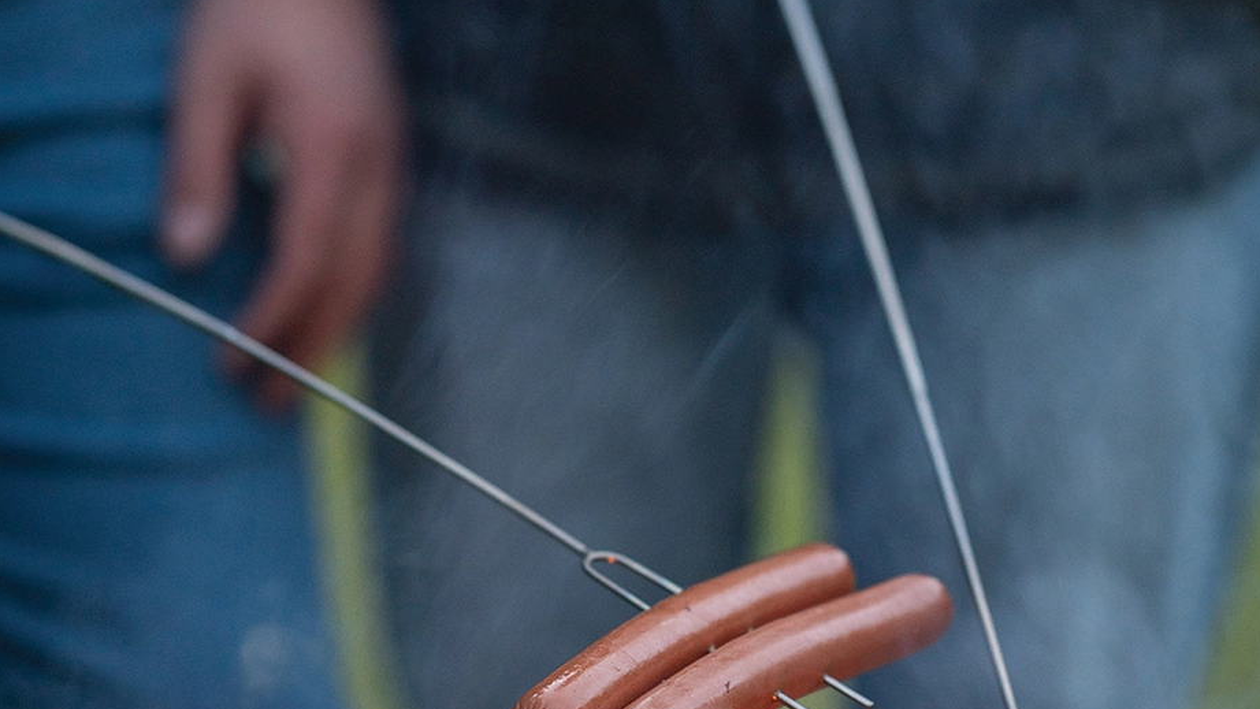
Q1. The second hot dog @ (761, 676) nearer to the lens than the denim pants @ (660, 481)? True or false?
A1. true

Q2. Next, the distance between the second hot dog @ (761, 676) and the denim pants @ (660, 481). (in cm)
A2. I'd say 28.3 cm.

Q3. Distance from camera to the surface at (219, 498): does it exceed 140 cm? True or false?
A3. false

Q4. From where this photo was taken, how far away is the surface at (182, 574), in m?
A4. The camera is 0.817 m from the surface at (182, 574).

